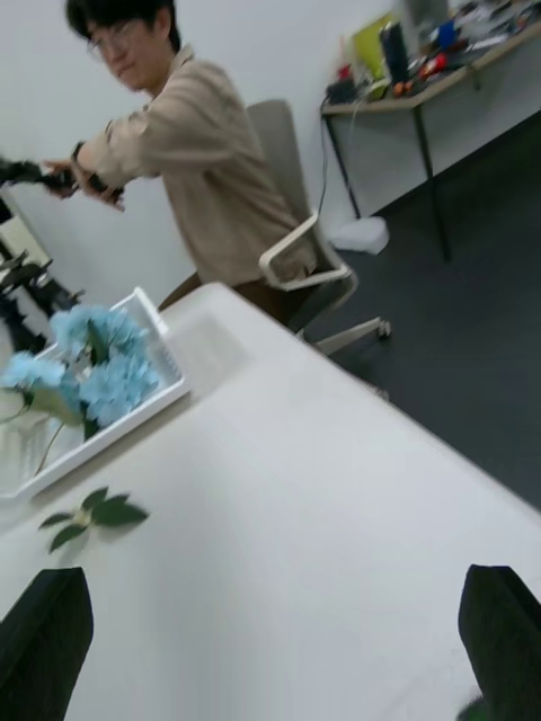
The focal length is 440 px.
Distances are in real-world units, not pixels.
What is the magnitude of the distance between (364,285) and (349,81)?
96.0cm

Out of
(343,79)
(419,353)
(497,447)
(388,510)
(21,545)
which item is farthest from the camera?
(343,79)

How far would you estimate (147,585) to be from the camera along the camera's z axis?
0.484m

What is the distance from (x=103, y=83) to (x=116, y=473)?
1901 millimetres

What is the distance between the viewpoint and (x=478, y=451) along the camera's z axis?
49.40 inches

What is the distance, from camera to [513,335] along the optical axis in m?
1.515

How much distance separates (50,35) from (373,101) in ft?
4.363

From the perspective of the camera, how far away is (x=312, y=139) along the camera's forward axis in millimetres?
2255

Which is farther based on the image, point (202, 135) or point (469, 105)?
point (469, 105)

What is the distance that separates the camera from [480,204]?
7.414ft

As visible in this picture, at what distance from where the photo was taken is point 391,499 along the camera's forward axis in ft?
1.439

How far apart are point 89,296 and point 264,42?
1460mm

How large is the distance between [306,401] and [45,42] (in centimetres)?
200.0

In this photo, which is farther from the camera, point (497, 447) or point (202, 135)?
point (497, 447)

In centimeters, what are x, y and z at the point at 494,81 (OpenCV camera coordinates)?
(128.7, -157.6, 245.9)

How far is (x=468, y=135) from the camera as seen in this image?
257.3 centimetres

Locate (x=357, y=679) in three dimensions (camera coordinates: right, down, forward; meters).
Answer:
(0.071, 0.244, 0.336)

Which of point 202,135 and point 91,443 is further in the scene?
point 202,135

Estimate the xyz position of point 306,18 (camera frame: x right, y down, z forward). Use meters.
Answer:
(0.185, -1.550, 1.974)

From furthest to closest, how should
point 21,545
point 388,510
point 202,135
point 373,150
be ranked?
point 373,150 > point 202,135 > point 21,545 > point 388,510

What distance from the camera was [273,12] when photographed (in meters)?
1.922

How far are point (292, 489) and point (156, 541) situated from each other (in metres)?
0.178

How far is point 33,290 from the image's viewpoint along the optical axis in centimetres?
108.9
